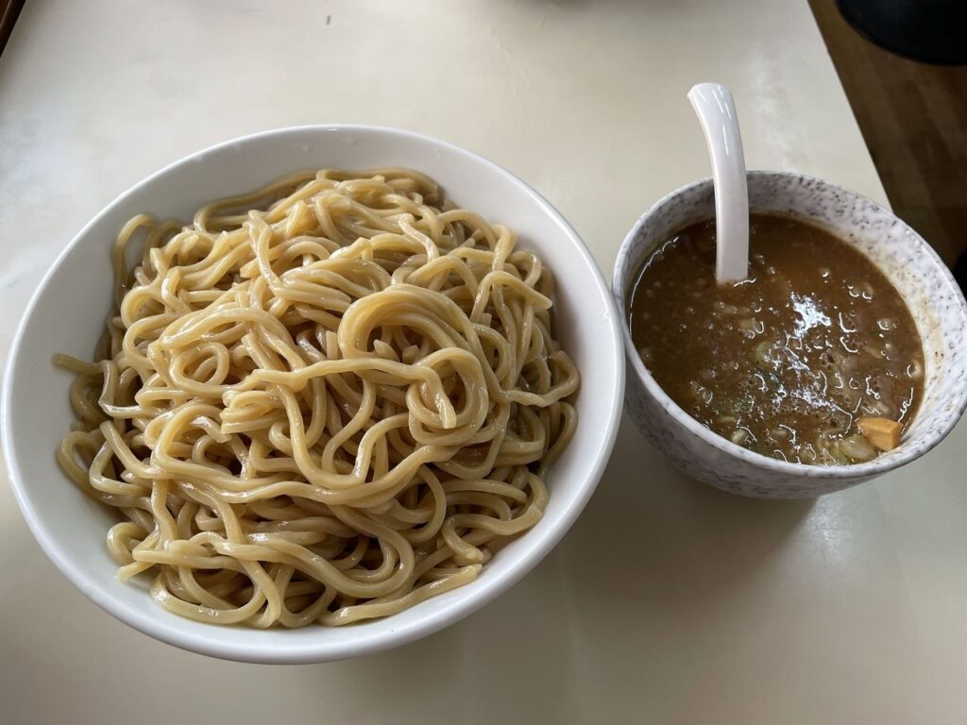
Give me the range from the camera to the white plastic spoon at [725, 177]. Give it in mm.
397 mm.

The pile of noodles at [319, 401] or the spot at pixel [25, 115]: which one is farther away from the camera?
The spot at pixel [25, 115].

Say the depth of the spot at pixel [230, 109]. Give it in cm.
54.3 cm.

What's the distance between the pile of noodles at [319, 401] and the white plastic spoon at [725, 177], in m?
0.183 m.

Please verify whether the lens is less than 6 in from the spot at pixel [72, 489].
Nope.

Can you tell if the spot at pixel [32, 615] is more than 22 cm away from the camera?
Yep.

